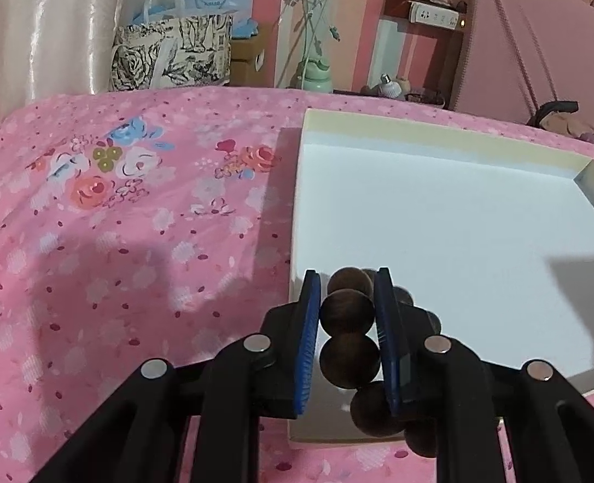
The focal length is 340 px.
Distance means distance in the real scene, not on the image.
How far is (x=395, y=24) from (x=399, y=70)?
154mm

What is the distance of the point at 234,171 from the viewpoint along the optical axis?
0.251m

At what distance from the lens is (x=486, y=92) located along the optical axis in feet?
2.587

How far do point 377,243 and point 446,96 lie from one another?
895 mm

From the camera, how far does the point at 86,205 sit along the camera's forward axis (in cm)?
21.0

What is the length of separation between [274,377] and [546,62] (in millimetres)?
1132

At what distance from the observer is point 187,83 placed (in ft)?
1.763

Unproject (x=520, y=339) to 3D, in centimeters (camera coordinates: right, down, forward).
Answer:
(12.9, 6.4, 16.3)

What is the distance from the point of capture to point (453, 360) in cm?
6.9

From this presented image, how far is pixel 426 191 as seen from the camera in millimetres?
250

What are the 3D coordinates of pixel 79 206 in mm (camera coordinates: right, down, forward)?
(-159, -19, 208)

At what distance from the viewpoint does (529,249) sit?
0.699 ft

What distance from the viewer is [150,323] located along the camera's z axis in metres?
0.163

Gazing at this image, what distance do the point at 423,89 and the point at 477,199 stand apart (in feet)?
2.814

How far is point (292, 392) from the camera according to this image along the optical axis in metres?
0.069

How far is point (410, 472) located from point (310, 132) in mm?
252

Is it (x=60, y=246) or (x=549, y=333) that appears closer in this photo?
(x=549, y=333)

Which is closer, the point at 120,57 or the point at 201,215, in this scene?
the point at 201,215

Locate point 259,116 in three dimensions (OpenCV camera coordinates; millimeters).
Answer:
(-38, -118, 308)

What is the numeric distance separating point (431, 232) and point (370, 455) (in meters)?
0.153

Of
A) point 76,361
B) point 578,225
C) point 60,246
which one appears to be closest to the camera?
point 76,361

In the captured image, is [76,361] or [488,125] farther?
[488,125]

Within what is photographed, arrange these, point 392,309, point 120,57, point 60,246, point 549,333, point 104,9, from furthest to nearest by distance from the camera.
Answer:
point 120,57 → point 104,9 → point 60,246 → point 549,333 → point 392,309
